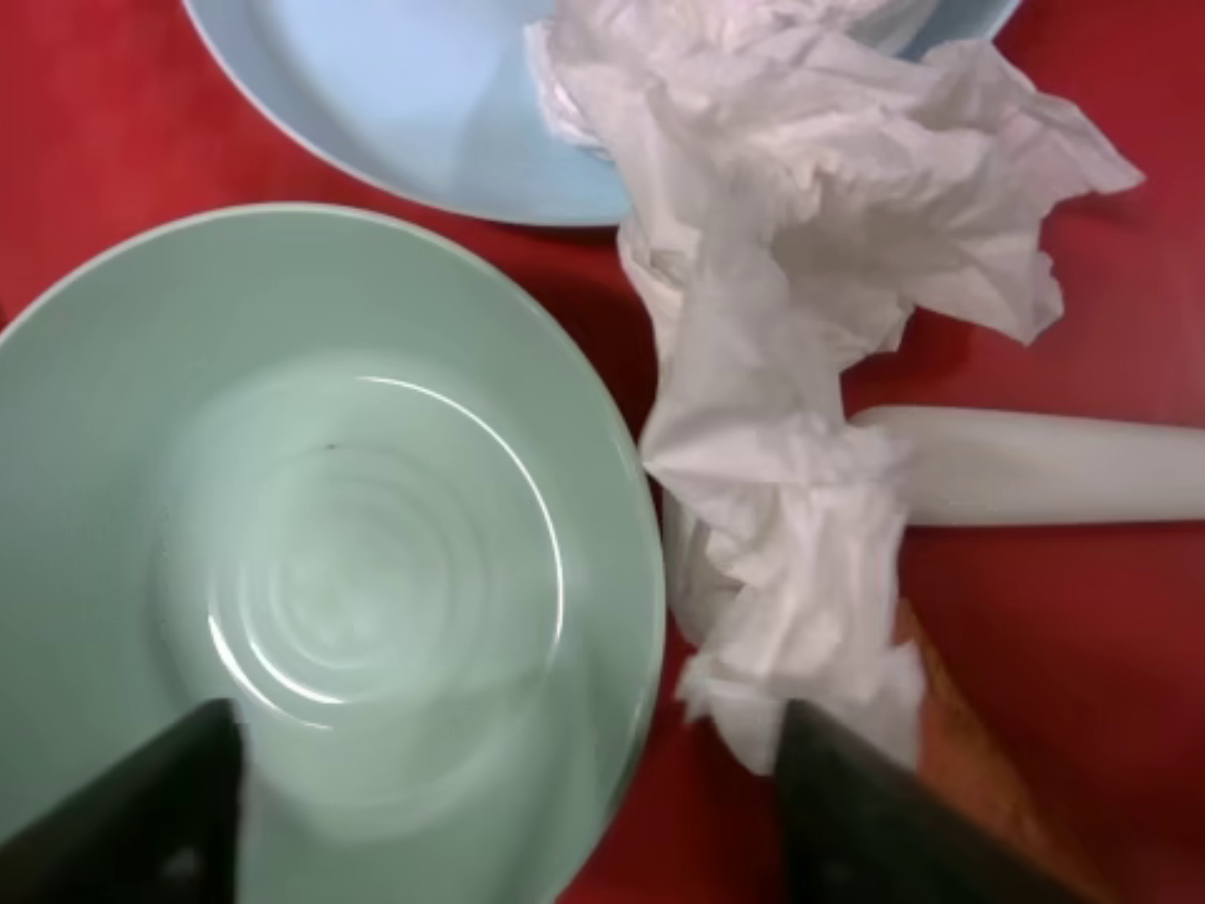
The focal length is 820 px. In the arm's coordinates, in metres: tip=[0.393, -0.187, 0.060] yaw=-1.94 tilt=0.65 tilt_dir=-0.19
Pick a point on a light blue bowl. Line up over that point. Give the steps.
Light blue bowl: at (390, 79)
Going straight down, the gripper lands at: (551, 691)
Gap right in the picture ≈ -0.036 m
Gap up in the picture ≈ 0.127 m
Picture right, in the arm's axes = (cos(yaw), sin(yaw)) = (cos(-1.94), sin(-1.94)) = (-0.361, -0.933)
Picture up, in the arm's axes = (-sin(yaw), cos(yaw)) = (0.933, -0.361)
Move = gap right × picture right + gap up × picture up = -0.036 × (-0.361, -0.933) + 0.127 × (0.933, -0.361) = (0.131, -0.012) m
Goal = tip + move = (0.393, -0.187) + (0.131, -0.012) = (0.524, -0.199) m
Length of the move = √(0.131² + (-0.012)²) = 0.132 m
Lined up before moving (within 0.02 m)? 0.132 ≥ 0.02, so no
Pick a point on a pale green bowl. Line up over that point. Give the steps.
Pale green bowl: at (277, 500)
Going straight down, the gripper lands at: (551, 691)
Gap right in the picture ≈ -0.058 m
Gap up in the picture ≈ 0.036 m
Picture right, in the arm's axes = (cos(yaw), sin(yaw)) = (cos(-1.94), sin(-1.94)) = (-0.361, -0.933)
Picture up, in the arm's axes = (-sin(yaw), cos(yaw)) = (0.933, -0.361)
Move = gap right × picture right + gap up × picture up = -0.058 × (-0.361, -0.933) + 0.036 × (0.933, -0.361) = (0.055, 0.041) m
Goal = tip + move = (0.393, -0.187) + (0.055, 0.041) = (0.448, -0.146) m
Length of the move = √(0.055² + 0.041²) = 0.069 m
Lined up before moving (within 0.02 m)? 0.069 ≥ 0.02, so no
